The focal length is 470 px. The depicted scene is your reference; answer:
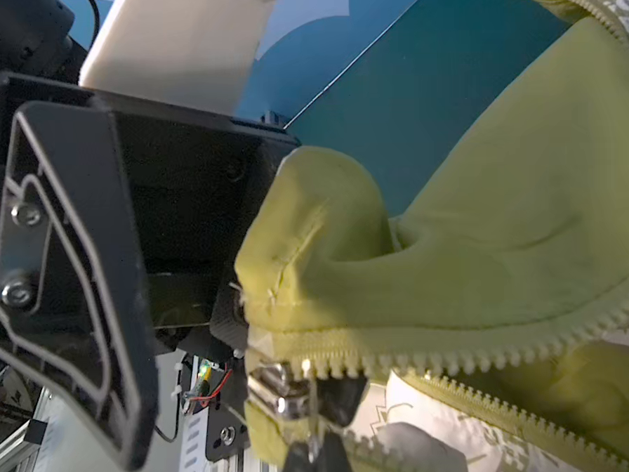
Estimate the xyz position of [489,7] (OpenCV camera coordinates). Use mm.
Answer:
(158, -194, 415)

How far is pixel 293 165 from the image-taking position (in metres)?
0.131

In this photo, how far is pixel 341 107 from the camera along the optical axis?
0.526 meters

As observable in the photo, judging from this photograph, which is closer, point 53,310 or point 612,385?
point 53,310

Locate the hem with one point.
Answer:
(313, 213)

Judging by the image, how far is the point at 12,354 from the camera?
11.5 centimetres

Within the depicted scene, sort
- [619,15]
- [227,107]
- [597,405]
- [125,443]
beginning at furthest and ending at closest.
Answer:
1. [619,15]
2. [597,405]
3. [227,107]
4. [125,443]

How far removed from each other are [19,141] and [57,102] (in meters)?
0.021

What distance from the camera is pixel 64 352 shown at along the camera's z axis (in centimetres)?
10.7

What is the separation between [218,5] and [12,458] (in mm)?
853

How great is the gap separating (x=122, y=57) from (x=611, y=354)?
0.220m

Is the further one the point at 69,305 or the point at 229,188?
the point at 229,188

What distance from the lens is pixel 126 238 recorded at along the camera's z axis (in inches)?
3.81

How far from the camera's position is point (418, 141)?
1.332 ft

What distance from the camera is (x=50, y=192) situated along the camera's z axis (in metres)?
0.107

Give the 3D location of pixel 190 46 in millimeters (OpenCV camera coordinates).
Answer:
(-37, -53, 137)

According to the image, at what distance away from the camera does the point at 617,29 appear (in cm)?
22.2

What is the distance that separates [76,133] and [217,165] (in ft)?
0.159
